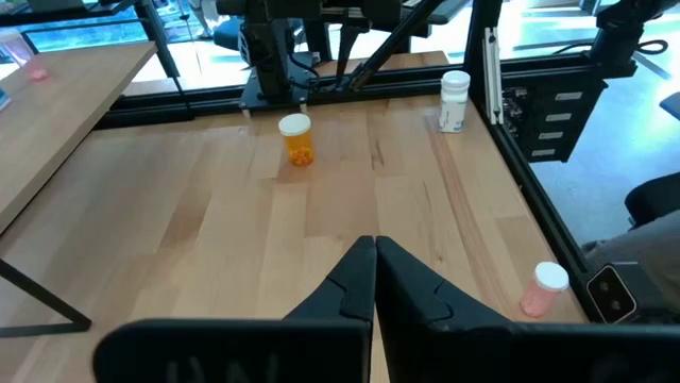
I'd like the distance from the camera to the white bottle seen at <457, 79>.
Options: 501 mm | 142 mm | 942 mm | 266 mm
501 mm
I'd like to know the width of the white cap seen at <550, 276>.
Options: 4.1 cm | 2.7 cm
2.7 cm
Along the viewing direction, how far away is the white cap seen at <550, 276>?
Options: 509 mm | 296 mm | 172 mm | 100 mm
296 mm
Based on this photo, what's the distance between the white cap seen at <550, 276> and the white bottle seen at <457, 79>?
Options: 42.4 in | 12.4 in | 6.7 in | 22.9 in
12.4 in
